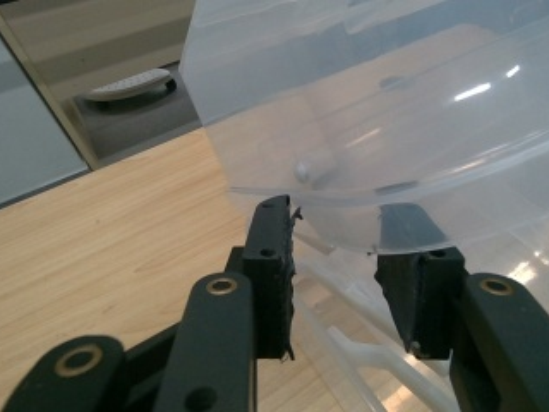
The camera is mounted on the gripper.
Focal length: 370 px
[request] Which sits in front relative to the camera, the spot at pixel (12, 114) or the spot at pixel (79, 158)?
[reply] the spot at pixel (12, 114)
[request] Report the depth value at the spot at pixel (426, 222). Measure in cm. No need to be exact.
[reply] about 8 cm
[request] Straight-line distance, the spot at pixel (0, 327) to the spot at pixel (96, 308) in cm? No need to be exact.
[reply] about 8 cm
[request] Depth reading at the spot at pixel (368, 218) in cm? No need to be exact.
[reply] about 9 cm
